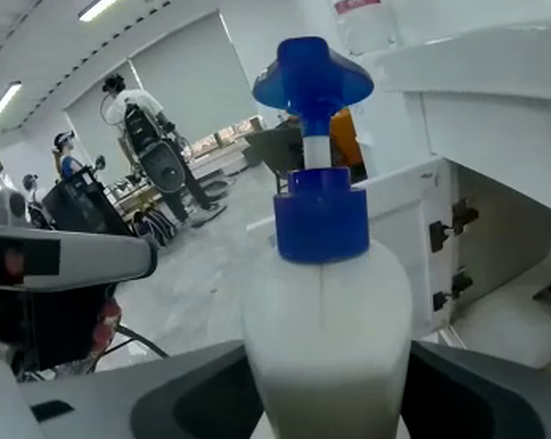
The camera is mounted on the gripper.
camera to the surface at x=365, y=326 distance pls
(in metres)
0.056 metres
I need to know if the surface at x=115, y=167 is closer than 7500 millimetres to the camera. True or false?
True
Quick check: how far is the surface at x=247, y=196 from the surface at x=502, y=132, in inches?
102.9 inches
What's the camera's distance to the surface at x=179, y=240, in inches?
96.0 inches
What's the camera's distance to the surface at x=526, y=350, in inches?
11.9 inches
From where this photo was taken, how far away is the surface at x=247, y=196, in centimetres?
270.2 centimetres
